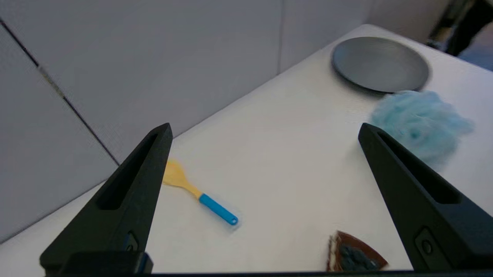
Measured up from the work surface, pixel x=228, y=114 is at 0.0 cm.
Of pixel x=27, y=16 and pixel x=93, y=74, pixel x=27, y=16 is higher.
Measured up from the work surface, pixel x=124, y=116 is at 10.6 cm.
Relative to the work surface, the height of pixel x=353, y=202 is 0.0 cm.
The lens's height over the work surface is 38.5 cm.
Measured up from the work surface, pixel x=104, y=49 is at 21.5 cm.
